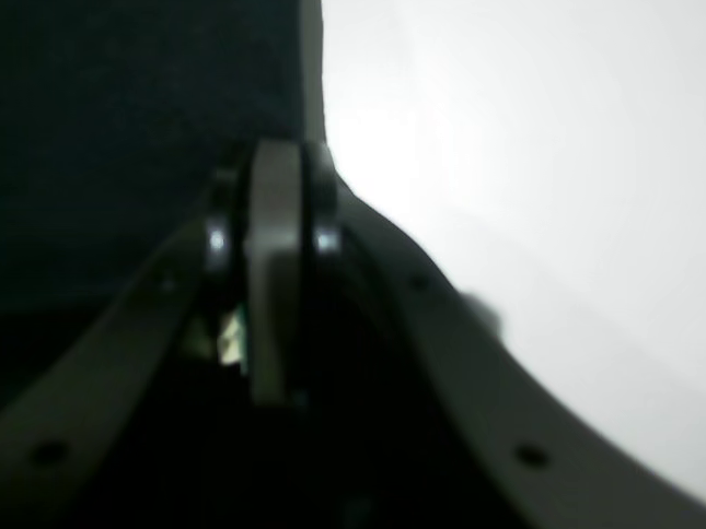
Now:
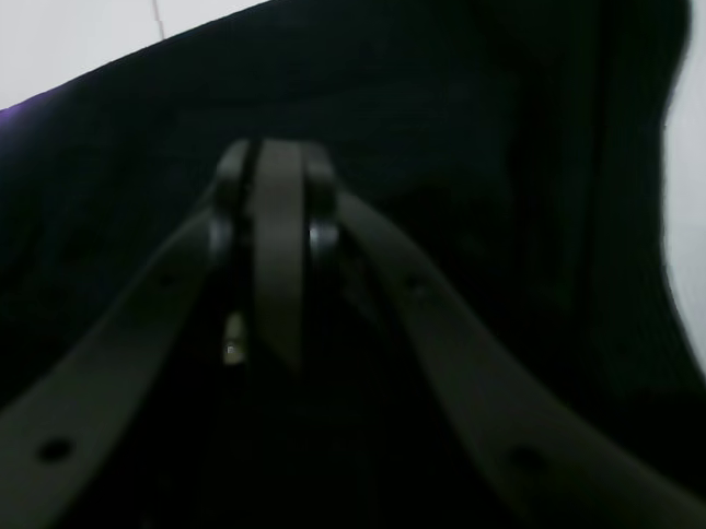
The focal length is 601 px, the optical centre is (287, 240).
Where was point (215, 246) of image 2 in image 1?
on the gripper
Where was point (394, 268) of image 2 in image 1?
on the gripper
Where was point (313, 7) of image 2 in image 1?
out of view
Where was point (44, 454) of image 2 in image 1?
on the gripper
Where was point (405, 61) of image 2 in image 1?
out of view
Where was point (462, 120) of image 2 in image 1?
out of view
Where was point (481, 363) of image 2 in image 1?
on the gripper
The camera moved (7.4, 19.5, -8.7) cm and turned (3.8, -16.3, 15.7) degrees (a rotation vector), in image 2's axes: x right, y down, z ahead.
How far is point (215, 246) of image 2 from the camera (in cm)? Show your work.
In image 1: it moves with the camera, so can't triangulate
Estimated depth ≈ 9.3 cm
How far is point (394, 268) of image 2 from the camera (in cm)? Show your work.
In image 1: it moves with the camera, so can't triangulate
Estimated depth ≈ 8.7 cm
